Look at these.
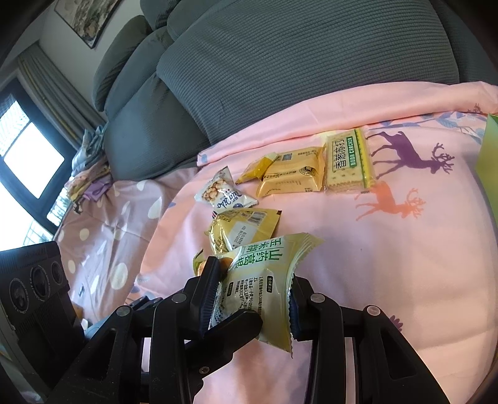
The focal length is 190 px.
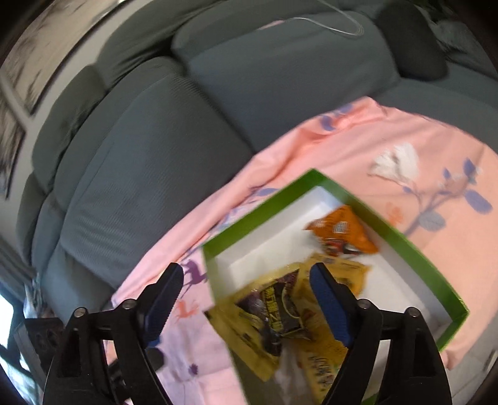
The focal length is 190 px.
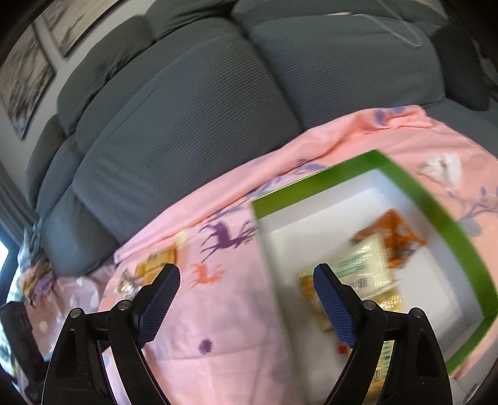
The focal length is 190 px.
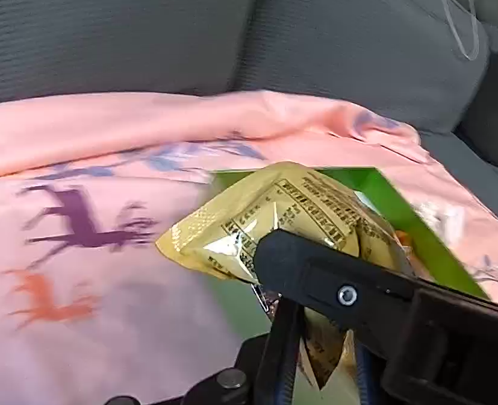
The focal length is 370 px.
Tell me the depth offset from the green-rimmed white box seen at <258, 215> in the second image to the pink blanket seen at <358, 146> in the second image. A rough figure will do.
About 5 cm.

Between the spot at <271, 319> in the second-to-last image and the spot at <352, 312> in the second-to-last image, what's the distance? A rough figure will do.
About 16 cm.

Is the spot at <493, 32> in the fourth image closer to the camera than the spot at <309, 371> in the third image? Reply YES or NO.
NO.

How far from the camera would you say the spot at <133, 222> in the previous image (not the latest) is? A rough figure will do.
About 47 cm.

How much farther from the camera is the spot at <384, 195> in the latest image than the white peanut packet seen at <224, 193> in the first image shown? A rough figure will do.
11 cm.

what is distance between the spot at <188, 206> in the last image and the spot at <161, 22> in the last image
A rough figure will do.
About 21 cm.

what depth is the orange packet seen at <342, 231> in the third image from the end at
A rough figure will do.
About 19 cm.

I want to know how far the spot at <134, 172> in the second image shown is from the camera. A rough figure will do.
About 39 cm.

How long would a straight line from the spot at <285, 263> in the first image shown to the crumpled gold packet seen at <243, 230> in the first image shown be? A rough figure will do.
About 10 cm.

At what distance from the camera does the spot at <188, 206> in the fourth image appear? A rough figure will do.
About 34 cm.

